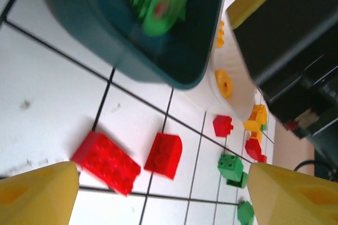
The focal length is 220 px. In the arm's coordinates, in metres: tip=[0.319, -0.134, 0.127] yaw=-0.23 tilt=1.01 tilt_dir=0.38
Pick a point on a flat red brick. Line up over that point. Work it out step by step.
Flat red brick: at (106, 161)
Spot straight below the gripper: (38, 142)
Gap right in the image ~ 0.048 m
Gap up in the image ~ -0.021 m
Image right, in the arm's axes = (cos(yaw), sin(yaw)) = (cos(-0.23), sin(-0.23)) = (0.974, -0.228)
Image up, in the arm's axes = (-sin(yaw), cos(yaw)) = (0.228, 0.974)
Move = gap right * image right + gap up * image up = 0.048 * (0.974, -0.228) + (-0.021) * (0.228, 0.974) = (0.042, -0.031) m
New position = tip + move = (0.319, -0.134) + (0.042, -0.031) = (0.361, -0.165) m
Length of the move = sqrt(0.042**2 + (-0.031)**2) = 0.052 m
Lined up to begin with (within 0.02 m)? 0.052 >= 0.02, so no
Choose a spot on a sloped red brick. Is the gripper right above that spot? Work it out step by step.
Sloped red brick: at (164, 154)
Spot straight below the gripper: (38, 142)
Gap right in the image ~ 0.127 m
Gap up in the image ~ -0.029 m
Image right, in the arm's axes = (cos(yaw), sin(yaw)) = (cos(-0.23), sin(-0.23)) = (0.974, -0.228)
Image up, in the arm's axes = (-sin(yaw), cos(yaw)) = (0.228, 0.974)
Move = gap right * image right + gap up * image up = 0.127 * (0.974, -0.228) + (-0.029) * (0.228, 0.974) = (0.117, -0.057) m
New position = tip + move = (0.319, -0.134) + (0.117, -0.057) = (0.436, -0.191) m
Length of the move = sqrt(0.117**2 + (-0.057)**2) = 0.130 m
Lined up (within 0.02 m)? 0.130 >= 0.02, so no
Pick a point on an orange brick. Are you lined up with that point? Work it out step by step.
Orange brick: at (223, 82)
Spot straight below the gripper: (38, 142)
Gap right in the image ~ 0.256 m
Gap up in the image ~ 0.063 m
Image right, in the arm's axes = (cos(yaw), sin(yaw)) = (cos(-0.23), sin(-0.23)) = (0.974, -0.228)
Image up, in the arm's axes = (-sin(yaw), cos(yaw)) = (0.228, 0.974)
Move = gap right * image right + gap up * image up = 0.256 * (0.974, -0.228) + 0.063 * (0.228, 0.974) = (0.264, 0.003) m
New position = tip + move = (0.319, -0.134) + (0.264, 0.003) = (0.583, -0.131) m
Length of the move = sqrt(0.264**2 + 0.003**2) = 0.264 m
Lined up (within 0.02 m)? 0.264 >= 0.02, so no
